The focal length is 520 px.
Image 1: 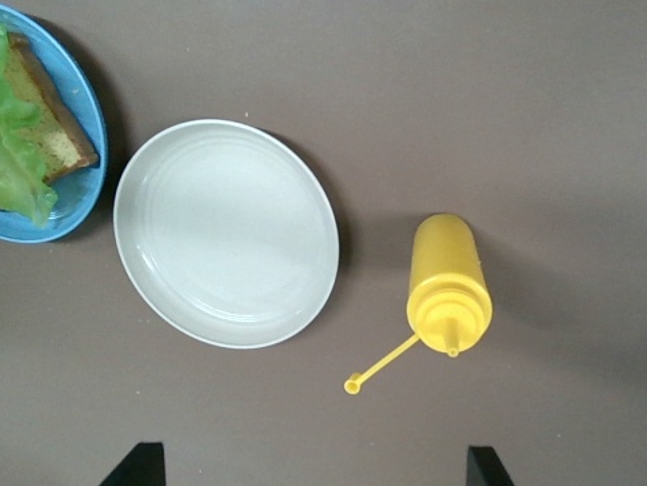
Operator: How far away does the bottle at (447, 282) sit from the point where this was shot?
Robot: roughly 11.1in
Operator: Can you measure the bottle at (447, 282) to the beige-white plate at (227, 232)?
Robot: roughly 9.0in
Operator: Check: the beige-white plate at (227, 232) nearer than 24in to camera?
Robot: yes
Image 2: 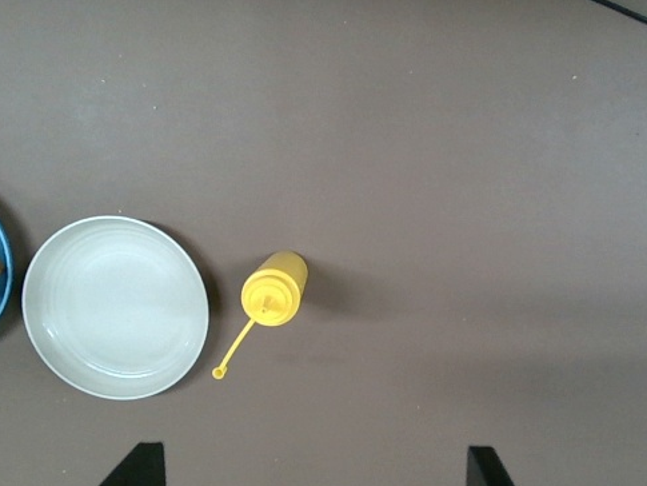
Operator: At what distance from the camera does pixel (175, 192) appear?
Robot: roughly 22.0in
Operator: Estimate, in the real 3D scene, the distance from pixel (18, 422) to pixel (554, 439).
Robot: roughly 24.2in
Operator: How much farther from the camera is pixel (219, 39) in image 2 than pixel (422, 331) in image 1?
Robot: 10.1in
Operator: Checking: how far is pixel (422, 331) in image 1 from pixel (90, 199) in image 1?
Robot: roughly 12.7in
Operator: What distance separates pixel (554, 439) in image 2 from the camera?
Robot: roughly 21.9in
